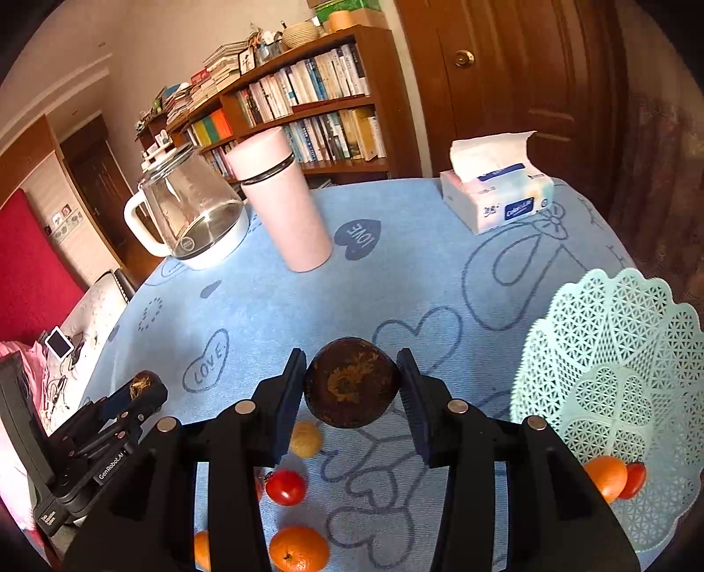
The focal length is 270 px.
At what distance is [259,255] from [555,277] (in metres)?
0.369

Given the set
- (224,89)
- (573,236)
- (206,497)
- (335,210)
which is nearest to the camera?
(206,497)

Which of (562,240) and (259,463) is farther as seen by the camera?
(562,240)

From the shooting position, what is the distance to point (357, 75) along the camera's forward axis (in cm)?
73.1

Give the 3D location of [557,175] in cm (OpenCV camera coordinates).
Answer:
(78.2, -42.5, 72.7)

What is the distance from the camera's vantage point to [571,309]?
0.147 m

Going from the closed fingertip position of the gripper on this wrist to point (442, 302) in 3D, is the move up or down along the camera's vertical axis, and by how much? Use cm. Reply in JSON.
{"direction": "up", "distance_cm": 2.4}

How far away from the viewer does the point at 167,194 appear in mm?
325

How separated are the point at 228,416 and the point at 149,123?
274.0 cm

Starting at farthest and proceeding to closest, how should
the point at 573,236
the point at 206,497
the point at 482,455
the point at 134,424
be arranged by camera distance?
the point at 573,236 → the point at 206,497 → the point at 134,424 → the point at 482,455

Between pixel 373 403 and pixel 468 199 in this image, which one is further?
pixel 468 199

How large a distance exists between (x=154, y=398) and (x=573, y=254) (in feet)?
1.385

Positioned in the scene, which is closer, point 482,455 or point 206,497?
point 482,455

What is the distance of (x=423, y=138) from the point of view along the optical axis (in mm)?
960

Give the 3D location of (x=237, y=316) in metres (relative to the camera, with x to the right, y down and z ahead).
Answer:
(-0.129, 0.033, 0.295)

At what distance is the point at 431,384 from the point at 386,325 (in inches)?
5.68

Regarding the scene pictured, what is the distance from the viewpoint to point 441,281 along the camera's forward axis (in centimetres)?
24.9

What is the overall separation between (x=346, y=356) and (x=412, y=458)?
108mm

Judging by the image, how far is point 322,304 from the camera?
27.4 centimetres

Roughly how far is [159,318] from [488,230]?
1.518 ft

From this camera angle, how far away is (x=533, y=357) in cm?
13.6

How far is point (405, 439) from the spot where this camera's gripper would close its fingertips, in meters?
0.088

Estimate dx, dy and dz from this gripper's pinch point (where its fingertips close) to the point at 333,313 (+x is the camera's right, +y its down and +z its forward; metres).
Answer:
(-0.016, -0.012, 0.133)

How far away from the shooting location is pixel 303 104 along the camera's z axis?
91.9cm

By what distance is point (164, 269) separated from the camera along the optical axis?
1.418 feet

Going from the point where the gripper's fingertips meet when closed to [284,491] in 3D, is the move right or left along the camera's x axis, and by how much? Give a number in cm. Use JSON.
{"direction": "left", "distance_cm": 4.5}

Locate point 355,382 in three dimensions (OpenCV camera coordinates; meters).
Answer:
(0.002, 0.038, 0.105)
